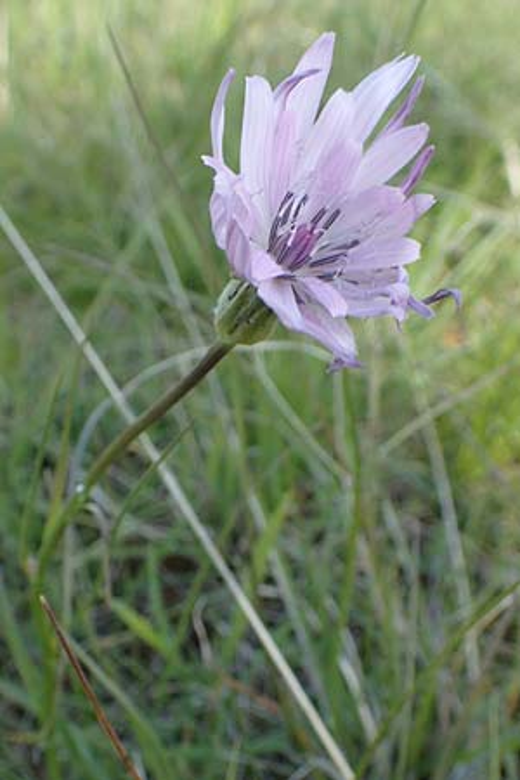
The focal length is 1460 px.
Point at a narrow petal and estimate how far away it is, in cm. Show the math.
Location: (257, 139)
Edge pixels: (257, 77), (264, 217)
Size in pixels = sqrt((264 - 257)^2 + (217 - 77)^2) = 140 px
Actual size ≈ 1.7 cm
Distance from the camera = focal length * actual size / size in pixels = 1460 * 1.7 / 140 = 17.7 cm
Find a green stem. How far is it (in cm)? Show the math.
Location: (120, 449)
Edge pixels: (35, 585), (219, 342)
Size in pixels = sqrt((219 - 35)^2 + (585 - 342)^2) = 305 px
Actual size ≈ 3.7 cm
Distance from the camera = focal length * actual size / size in pixels = 1460 * 3.7 / 305 = 17.7 cm
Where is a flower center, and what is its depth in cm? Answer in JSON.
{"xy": [297, 234], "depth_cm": 18.4}
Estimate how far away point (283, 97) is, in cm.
17.5
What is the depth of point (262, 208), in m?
0.183
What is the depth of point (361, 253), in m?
0.180
